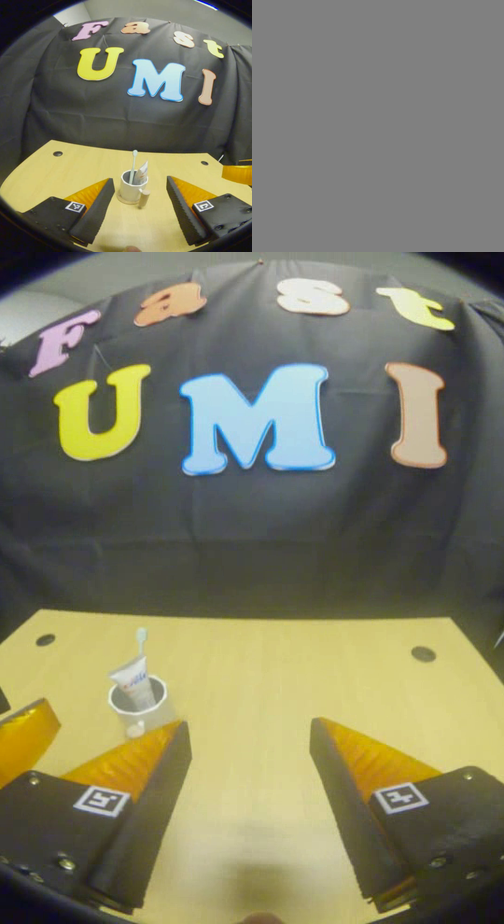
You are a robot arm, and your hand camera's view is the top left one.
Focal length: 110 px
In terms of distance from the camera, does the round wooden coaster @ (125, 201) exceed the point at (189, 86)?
no
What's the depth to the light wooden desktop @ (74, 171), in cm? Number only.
44.5
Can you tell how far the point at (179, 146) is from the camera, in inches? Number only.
33.5
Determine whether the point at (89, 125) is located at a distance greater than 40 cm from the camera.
yes
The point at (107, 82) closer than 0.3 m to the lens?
no
